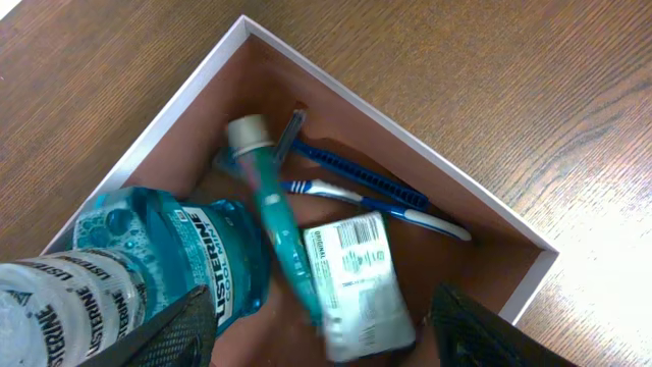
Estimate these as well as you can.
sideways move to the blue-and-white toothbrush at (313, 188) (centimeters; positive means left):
0.9
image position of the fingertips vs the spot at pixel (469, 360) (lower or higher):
higher
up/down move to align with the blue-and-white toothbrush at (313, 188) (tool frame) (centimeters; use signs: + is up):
-3.4
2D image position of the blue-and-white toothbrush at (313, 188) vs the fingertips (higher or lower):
higher
